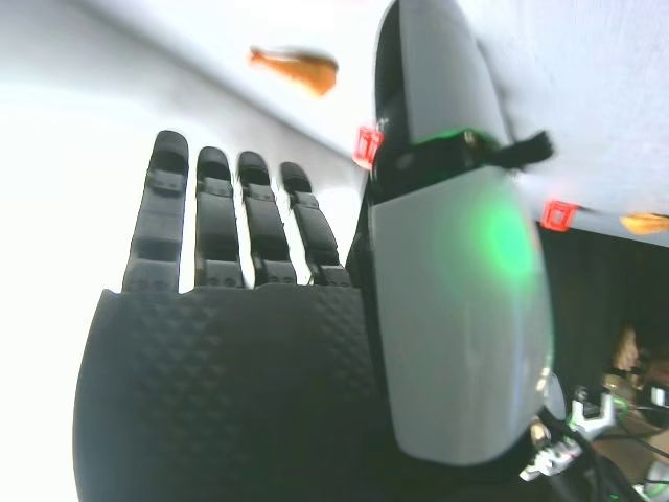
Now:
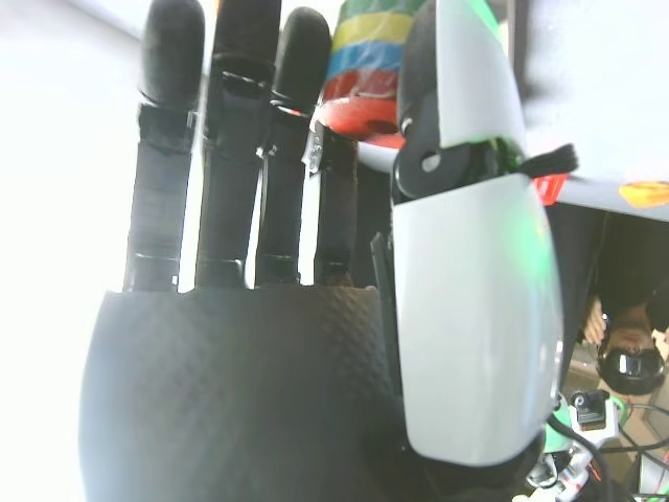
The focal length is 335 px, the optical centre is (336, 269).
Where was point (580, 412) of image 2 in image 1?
[584, 406]
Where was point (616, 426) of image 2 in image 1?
[613, 416]
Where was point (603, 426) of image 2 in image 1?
[602, 416]
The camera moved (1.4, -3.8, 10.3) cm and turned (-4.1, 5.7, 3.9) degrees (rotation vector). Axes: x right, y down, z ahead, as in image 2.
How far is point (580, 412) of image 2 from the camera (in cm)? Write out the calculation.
Same point in image 1: (584, 406)
Lens distortion: too large to triangulate
Depth ≈ 37.4 cm
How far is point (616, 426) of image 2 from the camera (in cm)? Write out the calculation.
Same point in image 1: (613, 416)
Lens distortion: too large to triangulate
Depth ≈ 34.3 cm
